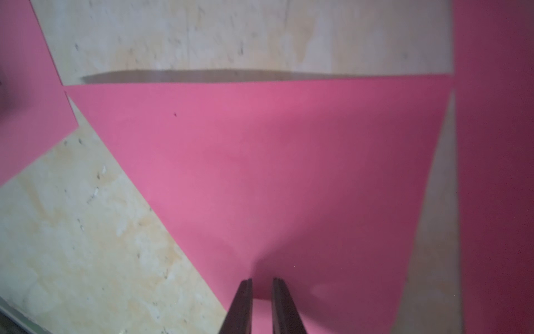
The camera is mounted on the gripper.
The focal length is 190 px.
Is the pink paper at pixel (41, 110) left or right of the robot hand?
left
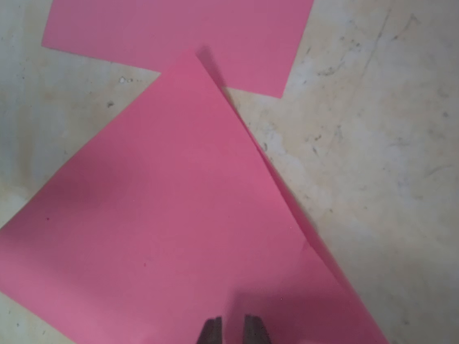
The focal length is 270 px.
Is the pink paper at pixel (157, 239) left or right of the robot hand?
left
